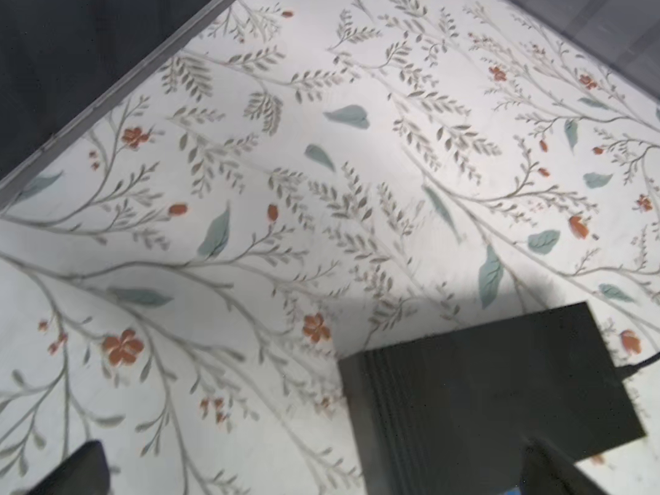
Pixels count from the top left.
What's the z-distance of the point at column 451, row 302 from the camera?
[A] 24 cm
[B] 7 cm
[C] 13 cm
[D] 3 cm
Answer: A
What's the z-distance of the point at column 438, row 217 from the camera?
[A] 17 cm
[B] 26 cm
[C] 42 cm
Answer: B
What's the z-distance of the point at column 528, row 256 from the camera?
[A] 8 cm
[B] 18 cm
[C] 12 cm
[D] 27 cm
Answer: D
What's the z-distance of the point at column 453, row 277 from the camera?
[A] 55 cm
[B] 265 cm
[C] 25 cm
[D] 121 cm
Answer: C
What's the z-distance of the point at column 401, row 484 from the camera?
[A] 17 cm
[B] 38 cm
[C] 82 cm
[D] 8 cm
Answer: A
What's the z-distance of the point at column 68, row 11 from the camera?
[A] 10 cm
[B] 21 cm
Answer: B
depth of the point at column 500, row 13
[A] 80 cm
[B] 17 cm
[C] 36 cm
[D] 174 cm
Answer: C
